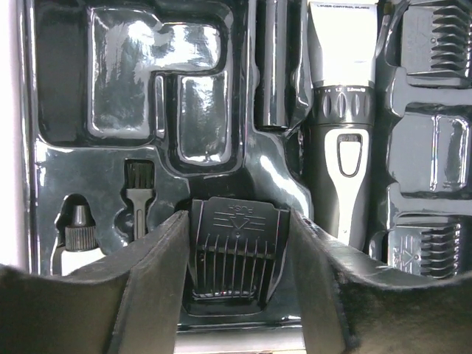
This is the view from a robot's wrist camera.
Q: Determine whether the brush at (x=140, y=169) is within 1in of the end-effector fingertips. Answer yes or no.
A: No.
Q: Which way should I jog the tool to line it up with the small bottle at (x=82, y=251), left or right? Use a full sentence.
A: In the photo, the small bottle at (x=82, y=251) is found to the left of the gripper.
